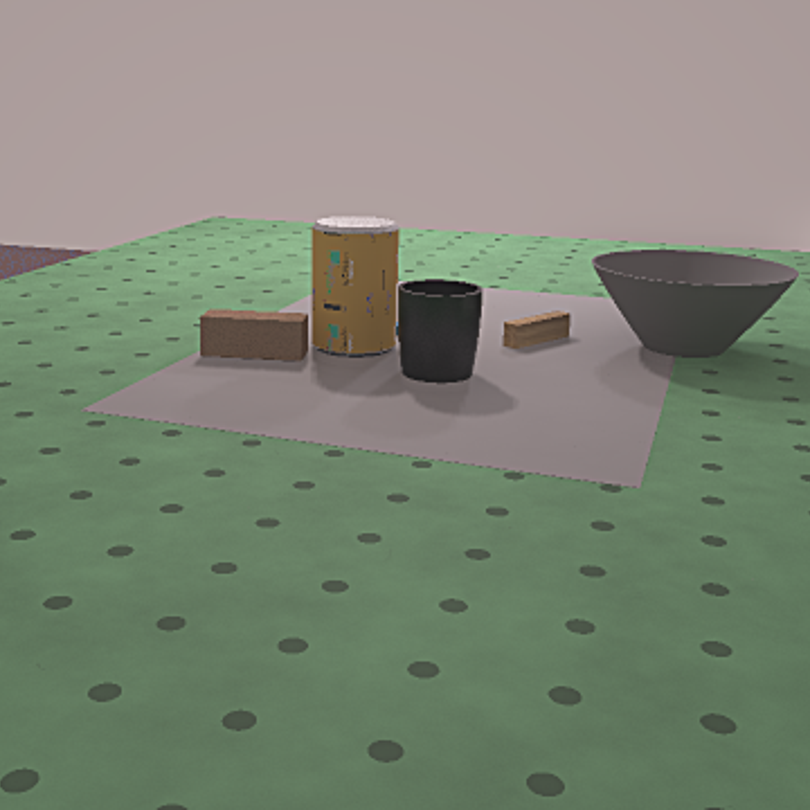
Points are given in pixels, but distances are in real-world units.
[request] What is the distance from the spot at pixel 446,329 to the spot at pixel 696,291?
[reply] 209 mm.
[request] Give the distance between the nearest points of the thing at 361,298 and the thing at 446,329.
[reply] 32 mm.
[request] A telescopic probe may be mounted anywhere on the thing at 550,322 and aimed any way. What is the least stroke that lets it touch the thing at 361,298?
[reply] 97 mm.
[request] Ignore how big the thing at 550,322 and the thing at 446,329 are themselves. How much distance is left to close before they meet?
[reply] 79 mm.
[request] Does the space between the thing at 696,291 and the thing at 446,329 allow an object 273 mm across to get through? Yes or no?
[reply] No.
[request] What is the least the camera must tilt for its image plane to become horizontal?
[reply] 72°.
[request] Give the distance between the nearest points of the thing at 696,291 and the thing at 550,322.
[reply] 41 mm.
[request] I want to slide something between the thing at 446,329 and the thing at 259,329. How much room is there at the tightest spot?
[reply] 82 mm.
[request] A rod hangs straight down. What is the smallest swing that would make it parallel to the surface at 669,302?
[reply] 34°.
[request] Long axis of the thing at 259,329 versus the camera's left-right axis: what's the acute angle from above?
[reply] 6°.
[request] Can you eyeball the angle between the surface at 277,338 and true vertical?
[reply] 0°.
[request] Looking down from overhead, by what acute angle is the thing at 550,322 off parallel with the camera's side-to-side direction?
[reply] 44°.
